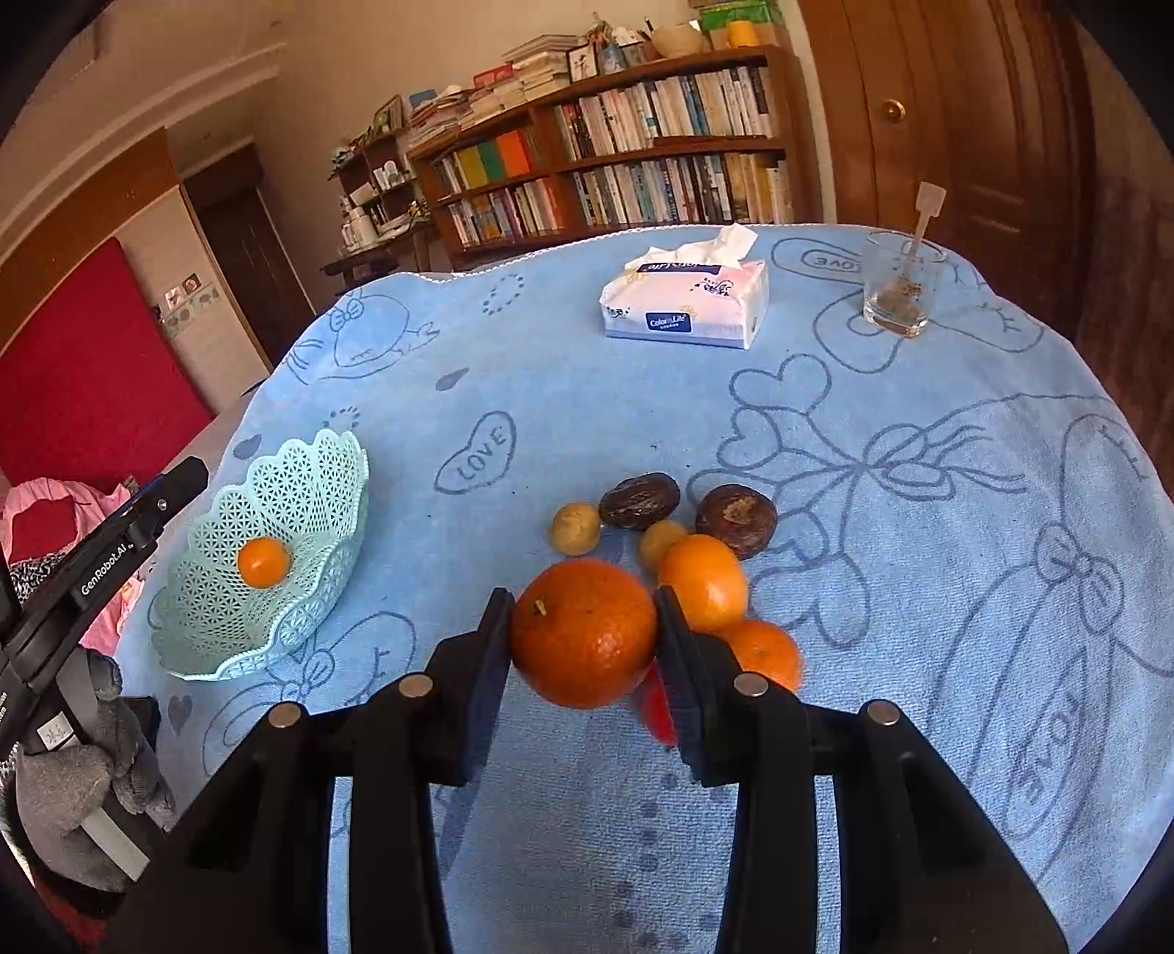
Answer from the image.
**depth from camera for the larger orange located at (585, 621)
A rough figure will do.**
It's about 4in away.

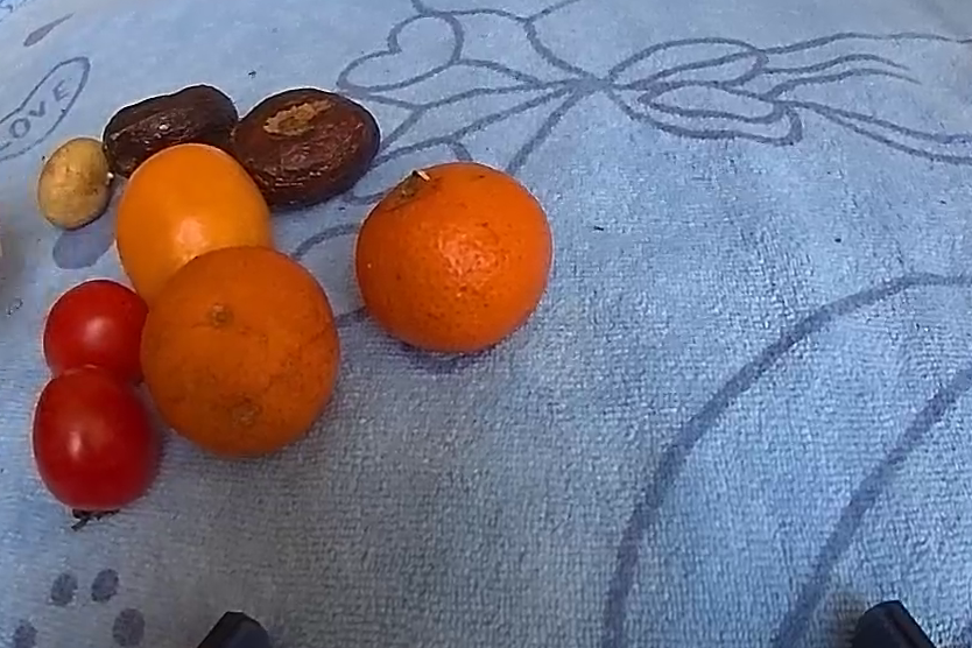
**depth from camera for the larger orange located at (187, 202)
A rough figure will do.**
It's about 5in away.

